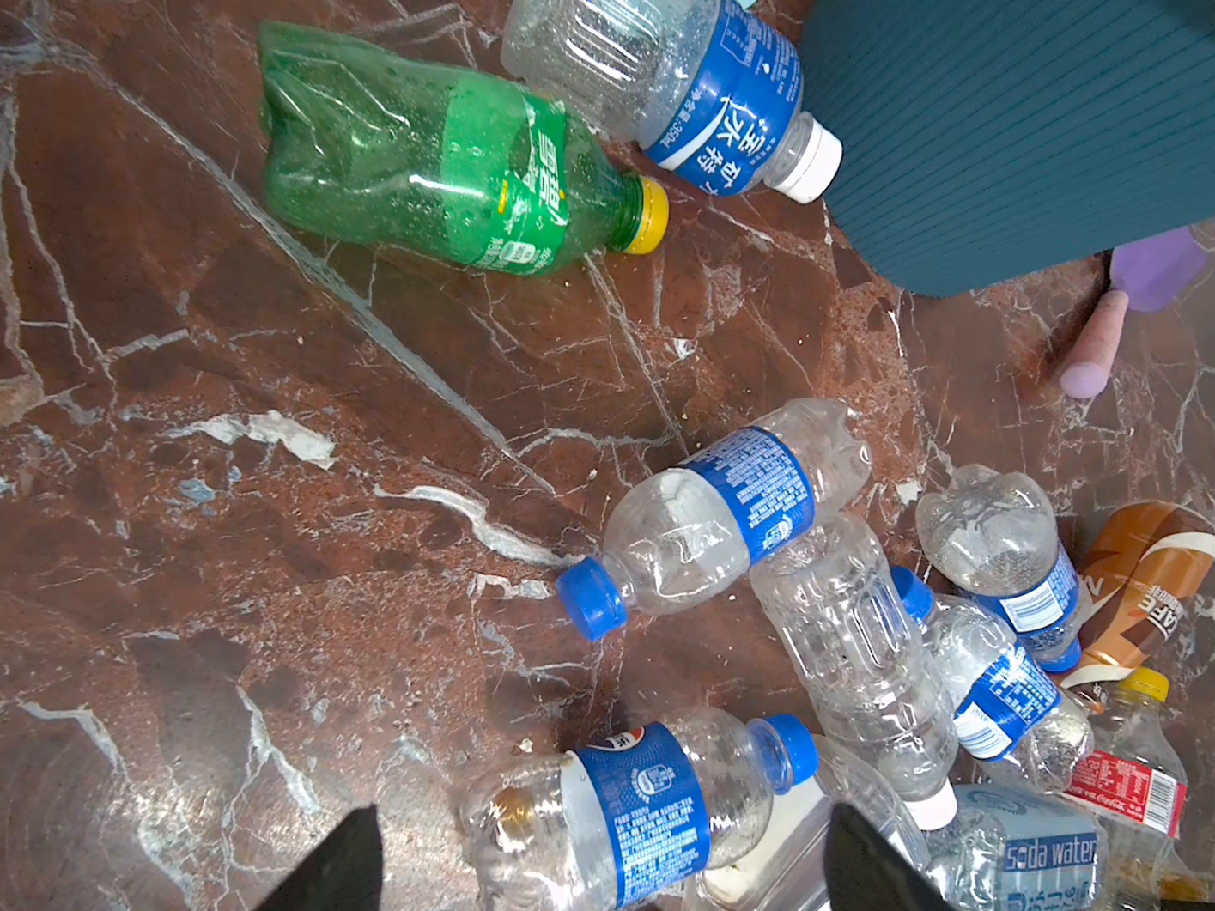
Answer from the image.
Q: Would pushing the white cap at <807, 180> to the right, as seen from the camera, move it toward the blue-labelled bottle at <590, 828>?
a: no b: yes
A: a
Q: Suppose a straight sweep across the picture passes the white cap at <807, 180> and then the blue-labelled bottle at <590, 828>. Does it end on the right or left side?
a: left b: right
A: a
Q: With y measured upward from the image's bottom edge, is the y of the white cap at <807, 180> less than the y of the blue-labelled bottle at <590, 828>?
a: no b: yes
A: a
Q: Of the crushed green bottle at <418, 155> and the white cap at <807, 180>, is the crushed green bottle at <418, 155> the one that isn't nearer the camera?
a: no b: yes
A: a
